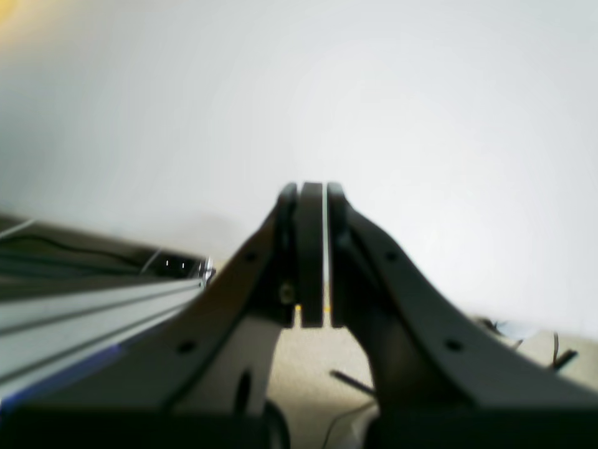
How far into the scene is pixel (111, 100), counting from the camera?
A) 4.3 cm
B) 2.1 cm
C) 8.8 cm
D) 18.1 cm
D) 18.1 cm

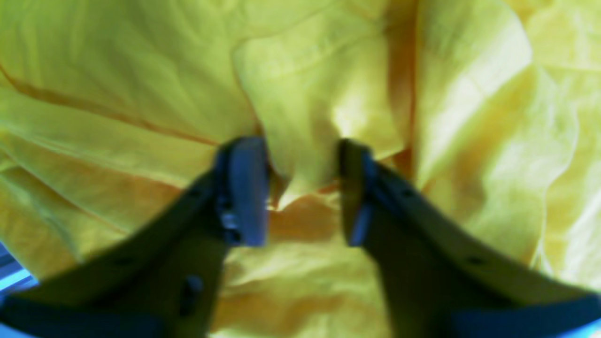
How far into the scene is pixel (314, 279), counting from the camera?
A) 13.1 cm
B) 28.5 cm
A) 13.1 cm

